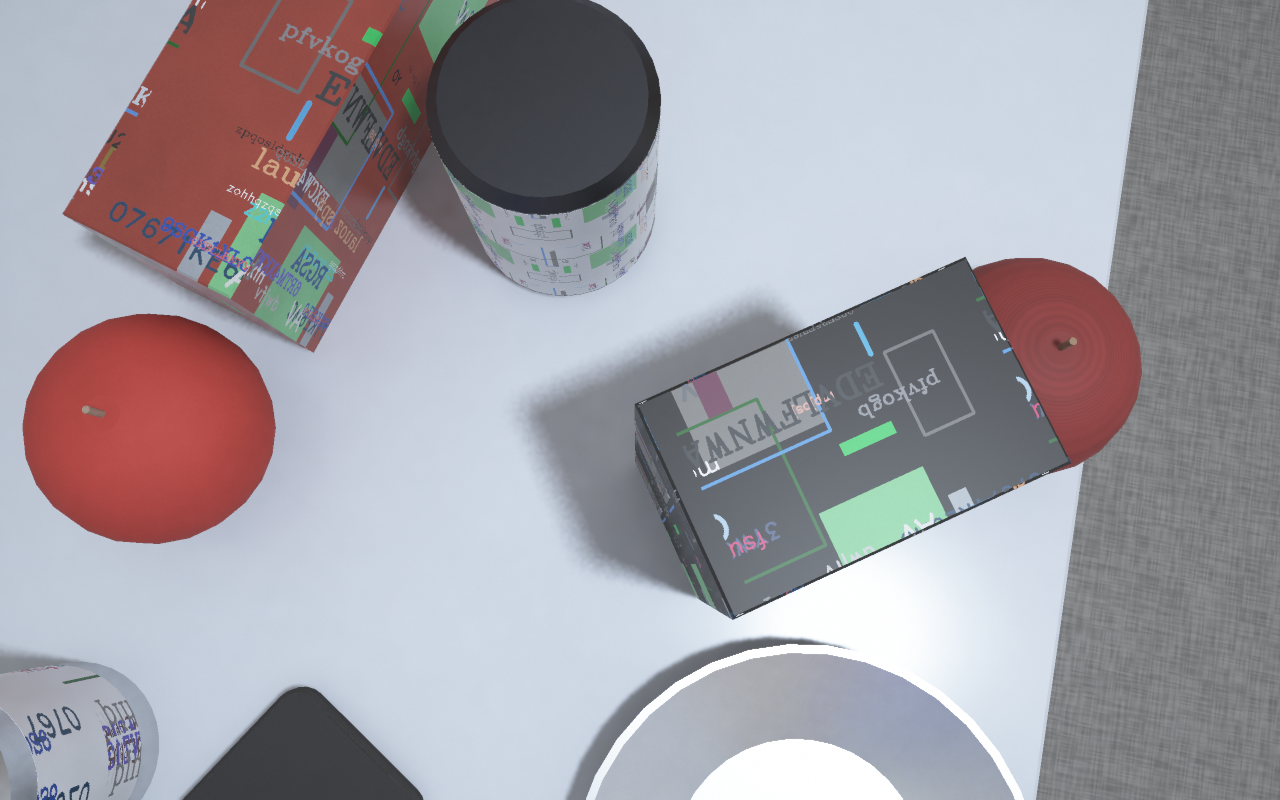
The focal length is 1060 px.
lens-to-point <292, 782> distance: 40 centimetres
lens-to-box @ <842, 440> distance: 27 centimetres
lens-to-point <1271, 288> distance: 112 centimetres
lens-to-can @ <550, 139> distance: 33 centimetres
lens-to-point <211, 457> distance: 36 centimetres
